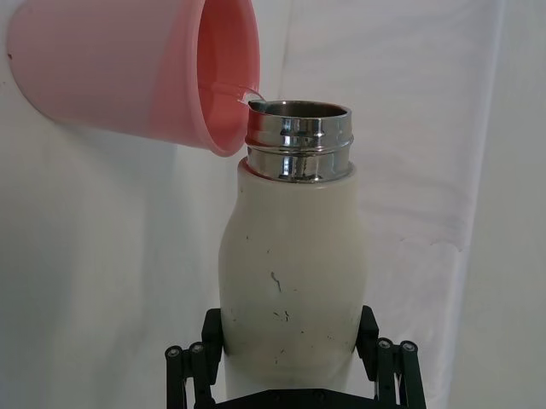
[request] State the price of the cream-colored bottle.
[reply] Can't tell from the photo
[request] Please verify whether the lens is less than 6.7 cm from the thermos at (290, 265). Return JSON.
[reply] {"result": false}
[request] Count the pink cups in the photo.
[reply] One
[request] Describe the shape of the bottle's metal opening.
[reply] Round
